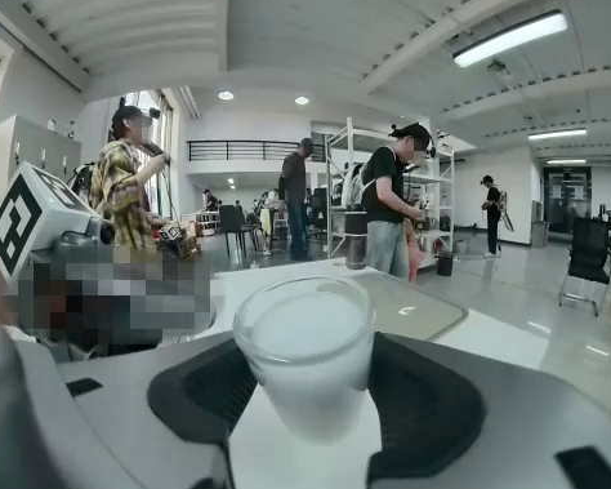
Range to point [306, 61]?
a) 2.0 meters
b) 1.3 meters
a) 2.0 meters
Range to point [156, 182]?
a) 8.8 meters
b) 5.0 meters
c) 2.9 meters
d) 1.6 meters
b) 5.0 meters
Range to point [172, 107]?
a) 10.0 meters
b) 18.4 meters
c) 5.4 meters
c) 5.4 meters
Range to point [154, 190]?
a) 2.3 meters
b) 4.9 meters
b) 4.9 meters
